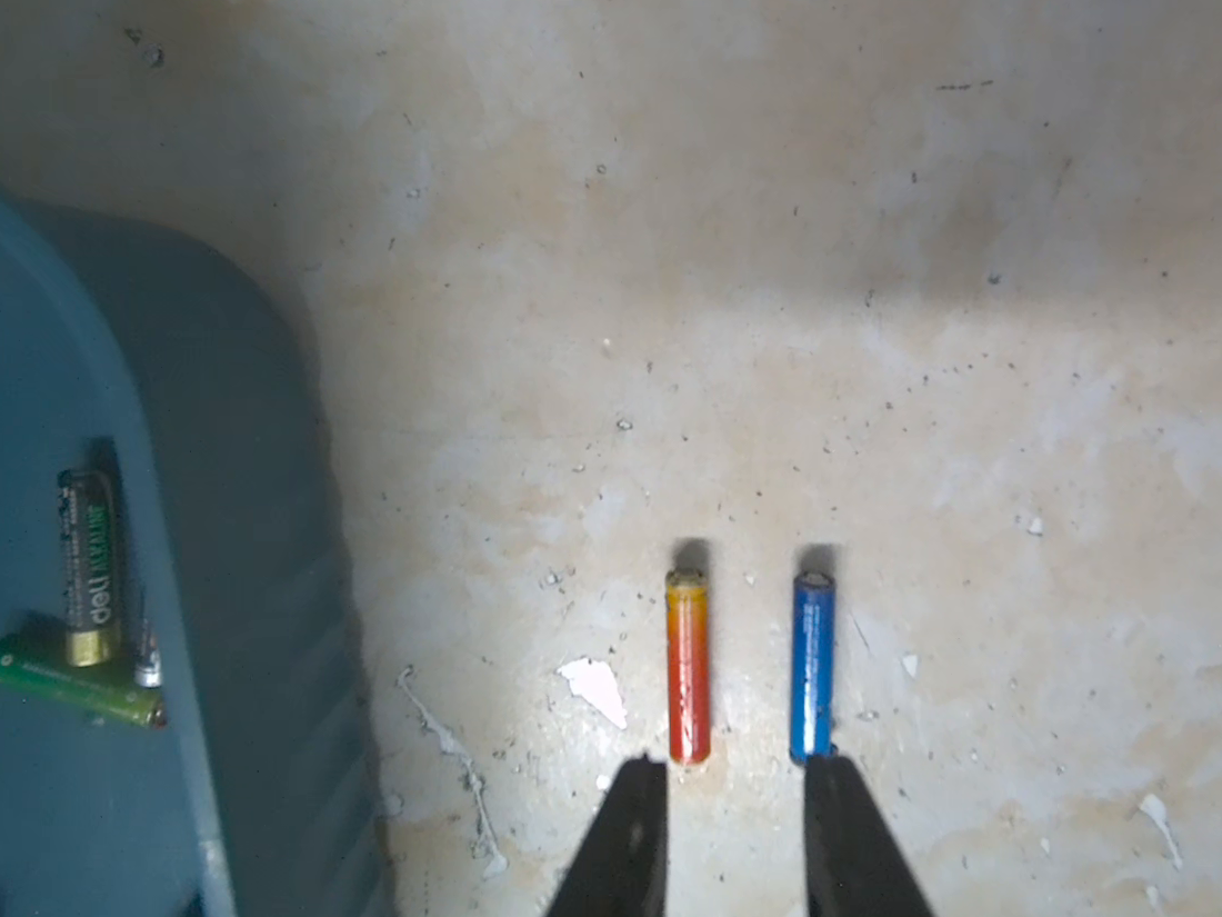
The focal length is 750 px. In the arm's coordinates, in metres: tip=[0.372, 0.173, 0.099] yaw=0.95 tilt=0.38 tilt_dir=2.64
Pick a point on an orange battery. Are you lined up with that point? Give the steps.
Orange battery: pixel (683, 587)
Going straight down, the gripper lands at: (720, 570)
Error right in the image ≈ -0.008 m
Error up in the image ≈ -0.001 m
Image right, in the arm's axes = (cos(yaw), sin(yaw)) = (cos(0.95), sin(0.95)) = (0.582, 0.813)
Image up, in the arm's axes = (-sin(yaw), cos(yaw)) = (-0.813, 0.582)
Move = error right × image right + error up × image up = -0.008 × (0.582, 0.813) + (-0.001) × (-0.813, 0.582) = (-0.004, -0.007) m
New position = tip + move = (0.372, 0.173) + (-0.004, -0.007) = (0.368, 0.166) m
Length of the move = √((-0.004)² + (-0.007)²) = 0.008 m
Lined up (within 0.02 m)? 0.008 < 0.02, so yes
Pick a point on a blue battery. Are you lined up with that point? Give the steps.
Blue battery: pixel (809, 591)
Going straight down, the gripper lands at: (720, 570)
Error right in the image ≈ 0.021 m
Error up in the image ≈ -0.002 m
Image right, in the arm's axes = (cos(yaw), sin(yaw)) = (cos(0.95), sin(0.95)) = (0.582, 0.813)
Image up, in the arm's axes = (-sin(yaw), cos(yaw)) = (-0.813, 0.582)
Move = error right × image right + error up × image up = 0.021 × (0.582, 0.813) + (-0.002) × (-0.813, 0.582) = (0.014, 0.016) m
New position = tip + move = (0.372, 0.173) + (0.014, 0.016) = (0.386, 0.189) m
Length of the move = √(0.014² + 0.016²) = 0.021 m
Lined up (within 0.02 m)? 0.021 ≥ 0.02, so no
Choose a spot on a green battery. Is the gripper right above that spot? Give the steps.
Green battery: pixel (83, 485)
Going straight down, the gripper lands at: (720, 570)
Error right in the image ≈ -0.148 m
Error up in the image ≈ 0.020 m
Image right, in the arm's axes = (cos(yaw), sin(yaw)) = (cos(0.95), sin(0.95)) = (0.582, 0.813)
Image up, in the arm's axes = (-sin(yaw), cos(yaw)) = (-0.813, 0.582)
Move = error right × image right + error up × image up = -0.148 × (0.582, 0.813) + 0.020 × (-0.813, 0.582) = (-0.102, -0.109) m
New position = tip + move = (0.372, 0.173) + (-0.102, -0.109) = (0.270, 0.064) m
Length of the move = √((-0.102)² + (-0.109)²) = 0.149 m
Lined up (within 0.02 m)? 0.149 ≥ 0.02, so no
